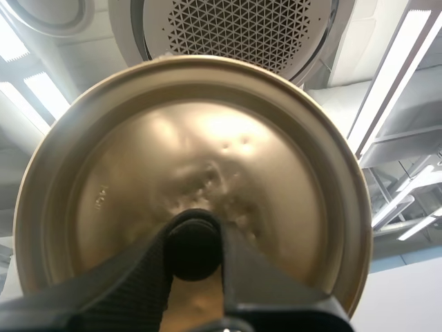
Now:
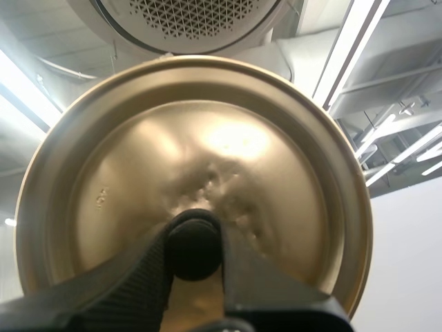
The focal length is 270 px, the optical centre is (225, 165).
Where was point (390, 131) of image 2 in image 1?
[428, 181]
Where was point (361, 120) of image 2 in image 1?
[396, 169]
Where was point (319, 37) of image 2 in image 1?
[351, 88]
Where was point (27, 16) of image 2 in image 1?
[87, 67]
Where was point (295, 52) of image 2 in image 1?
[327, 104]
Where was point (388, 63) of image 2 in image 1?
[423, 115]
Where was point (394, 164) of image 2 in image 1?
[434, 217]
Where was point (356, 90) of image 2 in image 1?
[389, 141]
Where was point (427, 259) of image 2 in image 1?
out of view
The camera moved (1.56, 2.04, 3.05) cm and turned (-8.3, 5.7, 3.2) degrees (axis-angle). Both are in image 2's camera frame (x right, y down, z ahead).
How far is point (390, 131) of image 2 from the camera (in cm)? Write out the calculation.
Match in image 1: (428, 181)
Lens distortion: small
With the camera's turn undone = (428, 181) rotated by (8.3, -5.7, -3.2) degrees = (389, 132)
Shift in x = 389 - 390 = -1 px, too small to triangulate
Estimated depth ≈ 223.7 cm
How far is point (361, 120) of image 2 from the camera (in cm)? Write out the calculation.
Match in image 1: (396, 169)
Lens distortion: small
With the camera's turn undone = (396, 169) rotated by (8.3, -5.7, -3.2) degrees = (361, 122)
Shift in y = 122 - 120 = 2 px, too small to triangulate
Estimated depth ≈ 237.1 cm
